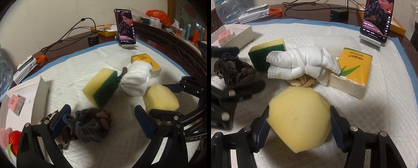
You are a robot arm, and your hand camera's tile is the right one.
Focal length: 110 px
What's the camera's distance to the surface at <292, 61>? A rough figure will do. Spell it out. one hundred nine millimetres
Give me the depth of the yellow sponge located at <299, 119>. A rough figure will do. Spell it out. ninety-two millimetres
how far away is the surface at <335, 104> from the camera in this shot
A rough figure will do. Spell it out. one hundred thirty-five millimetres
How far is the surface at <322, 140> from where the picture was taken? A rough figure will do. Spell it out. ninety millimetres
